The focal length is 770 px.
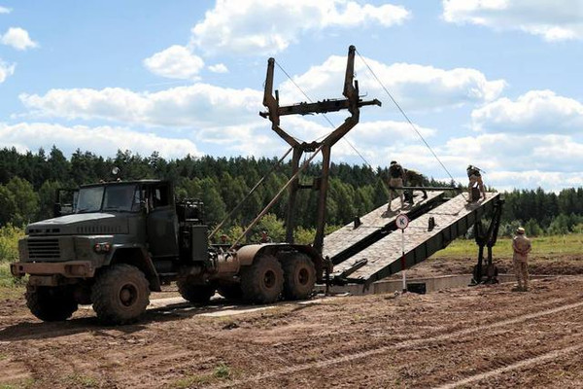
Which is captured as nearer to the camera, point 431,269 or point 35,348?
point 35,348

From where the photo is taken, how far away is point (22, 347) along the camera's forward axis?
10.9 meters

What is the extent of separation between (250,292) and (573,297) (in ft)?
21.4

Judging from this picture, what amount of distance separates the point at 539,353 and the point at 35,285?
827 cm

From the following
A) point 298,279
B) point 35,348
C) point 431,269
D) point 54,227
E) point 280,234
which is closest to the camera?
point 35,348

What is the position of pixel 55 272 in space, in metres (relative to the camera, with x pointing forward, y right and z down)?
(12.66, -3.88, 1.29)

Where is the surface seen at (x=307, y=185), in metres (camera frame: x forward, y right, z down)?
(18.09, 0.38, -0.22)

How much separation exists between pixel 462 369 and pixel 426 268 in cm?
2193

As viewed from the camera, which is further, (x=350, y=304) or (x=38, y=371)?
(x=350, y=304)

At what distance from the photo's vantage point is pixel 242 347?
10594 mm

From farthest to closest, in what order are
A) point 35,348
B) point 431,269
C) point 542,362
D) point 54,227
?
point 431,269, point 54,227, point 35,348, point 542,362

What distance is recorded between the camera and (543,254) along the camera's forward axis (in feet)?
112

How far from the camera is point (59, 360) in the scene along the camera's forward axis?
10.0 meters

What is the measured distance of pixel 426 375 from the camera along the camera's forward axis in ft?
28.1

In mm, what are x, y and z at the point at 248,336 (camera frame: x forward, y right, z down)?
(11562, -651, 2144)

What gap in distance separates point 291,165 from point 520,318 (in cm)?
710

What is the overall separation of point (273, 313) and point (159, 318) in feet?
6.79

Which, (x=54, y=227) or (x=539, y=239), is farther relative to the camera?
(x=539, y=239)

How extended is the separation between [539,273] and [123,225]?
17.0 meters

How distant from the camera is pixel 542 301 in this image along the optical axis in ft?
48.9

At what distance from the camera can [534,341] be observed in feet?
34.4

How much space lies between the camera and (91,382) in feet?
28.5

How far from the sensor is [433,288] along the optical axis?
23.1 metres
